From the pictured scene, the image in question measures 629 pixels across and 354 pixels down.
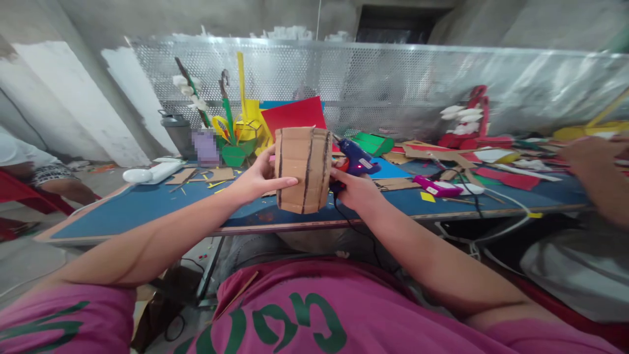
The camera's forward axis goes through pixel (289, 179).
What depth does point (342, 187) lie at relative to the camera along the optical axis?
29.9 cm

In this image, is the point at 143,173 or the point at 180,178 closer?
the point at 143,173

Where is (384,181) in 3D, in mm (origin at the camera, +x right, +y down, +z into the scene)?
(279, 9, 463)

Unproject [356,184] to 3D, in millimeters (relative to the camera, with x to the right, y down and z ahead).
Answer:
(117, 14, 277)

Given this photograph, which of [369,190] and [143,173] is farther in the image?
[143,173]

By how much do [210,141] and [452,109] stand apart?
1.06m

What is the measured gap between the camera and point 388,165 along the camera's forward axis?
589 millimetres

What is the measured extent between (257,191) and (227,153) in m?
0.35

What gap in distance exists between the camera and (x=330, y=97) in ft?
6.70

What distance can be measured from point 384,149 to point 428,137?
1.630ft

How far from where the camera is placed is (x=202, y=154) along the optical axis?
548 mm

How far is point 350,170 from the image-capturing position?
29.2 cm

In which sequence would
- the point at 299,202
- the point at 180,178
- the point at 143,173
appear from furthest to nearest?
the point at 180,178, the point at 143,173, the point at 299,202

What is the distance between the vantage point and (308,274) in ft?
0.95

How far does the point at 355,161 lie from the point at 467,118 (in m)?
0.85

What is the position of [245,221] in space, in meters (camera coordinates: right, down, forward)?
(-0.091, 0.115, 0.324)

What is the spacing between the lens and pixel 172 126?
59.2 centimetres

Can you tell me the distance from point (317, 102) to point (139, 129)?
2386 millimetres

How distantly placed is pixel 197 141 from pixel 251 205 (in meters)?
0.38

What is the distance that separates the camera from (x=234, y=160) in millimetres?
546

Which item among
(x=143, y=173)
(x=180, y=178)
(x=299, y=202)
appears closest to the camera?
(x=299, y=202)

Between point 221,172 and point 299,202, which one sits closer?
point 299,202

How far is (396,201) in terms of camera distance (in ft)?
1.29
